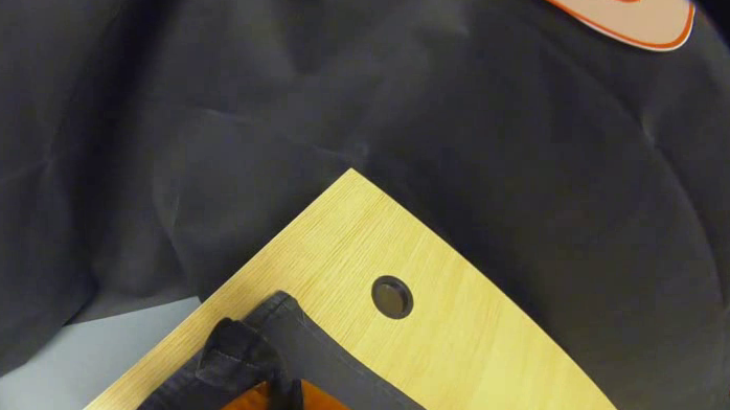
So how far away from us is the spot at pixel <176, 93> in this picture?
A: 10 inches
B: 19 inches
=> B: 19 inches
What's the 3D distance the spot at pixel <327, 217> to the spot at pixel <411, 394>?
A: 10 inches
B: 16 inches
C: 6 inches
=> A: 10 inches
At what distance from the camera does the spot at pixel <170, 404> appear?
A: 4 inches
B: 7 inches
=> B: 7 inches
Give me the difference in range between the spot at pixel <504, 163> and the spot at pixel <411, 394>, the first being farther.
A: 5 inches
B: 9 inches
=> A: 5 inches
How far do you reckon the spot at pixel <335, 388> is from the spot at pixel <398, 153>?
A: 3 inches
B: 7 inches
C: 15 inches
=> C: 15 inches
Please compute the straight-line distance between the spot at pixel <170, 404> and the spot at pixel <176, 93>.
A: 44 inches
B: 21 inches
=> B: 21 inches
